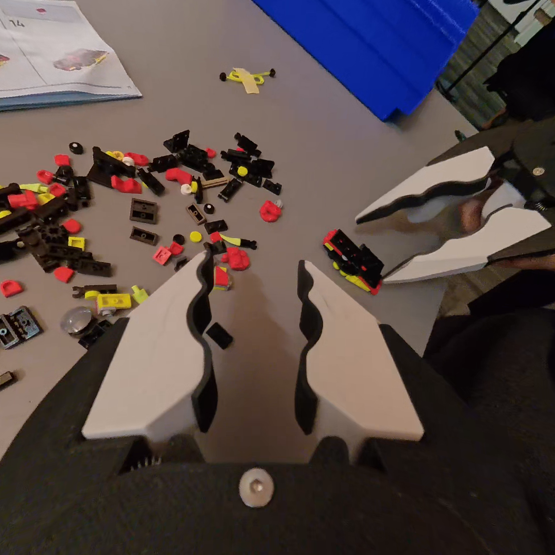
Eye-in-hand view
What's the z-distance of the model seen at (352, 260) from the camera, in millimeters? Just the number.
246
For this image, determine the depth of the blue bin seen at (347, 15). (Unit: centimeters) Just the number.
34.4
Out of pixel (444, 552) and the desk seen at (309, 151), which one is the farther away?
desk seen at (309, 151)
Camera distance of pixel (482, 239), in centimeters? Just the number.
20.5
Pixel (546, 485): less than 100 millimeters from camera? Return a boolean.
False
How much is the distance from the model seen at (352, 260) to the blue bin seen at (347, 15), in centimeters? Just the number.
29.6
